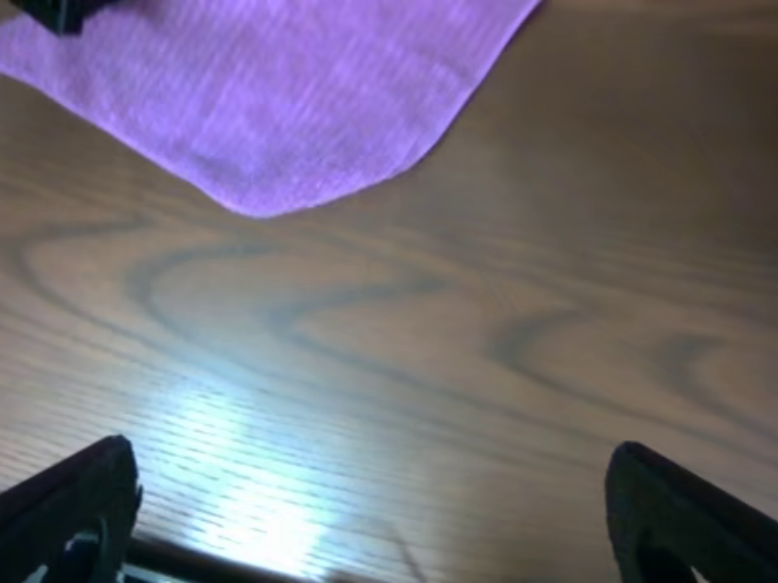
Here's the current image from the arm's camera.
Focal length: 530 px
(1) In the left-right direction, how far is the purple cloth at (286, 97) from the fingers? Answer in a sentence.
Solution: Taken left-right from the claw, the purple cloth is located 53 mm to the left.
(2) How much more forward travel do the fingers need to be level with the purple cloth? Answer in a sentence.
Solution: The gripper's remaining advance to be level with the purple cloth is 279 mm.
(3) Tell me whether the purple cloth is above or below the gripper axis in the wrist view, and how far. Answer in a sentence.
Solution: To line the gripper up with the purple cloth in its own frame, it must move 44 mm up.
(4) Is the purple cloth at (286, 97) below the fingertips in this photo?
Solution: No.
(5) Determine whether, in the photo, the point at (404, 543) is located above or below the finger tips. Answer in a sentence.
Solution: In the photo, the point at (404, 543) is below the finger tips.
